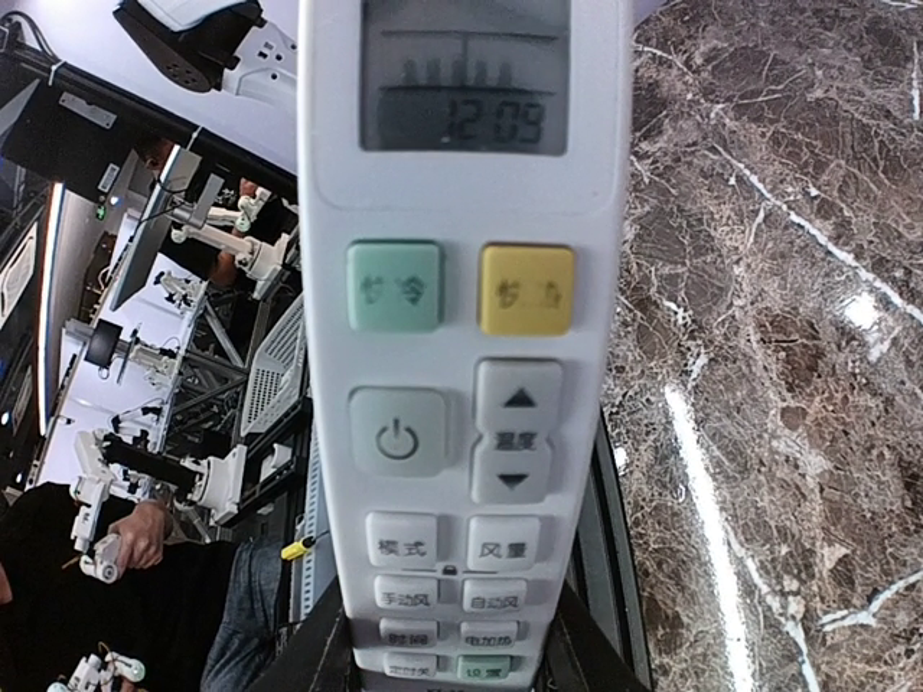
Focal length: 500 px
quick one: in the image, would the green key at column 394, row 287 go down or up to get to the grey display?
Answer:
up
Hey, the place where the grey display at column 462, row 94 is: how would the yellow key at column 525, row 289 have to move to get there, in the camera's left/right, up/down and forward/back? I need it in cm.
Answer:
left by 0.7 centimetres, up by 2.0 centimetres and back by 0.6 centimetres
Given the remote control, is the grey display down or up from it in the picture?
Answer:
up
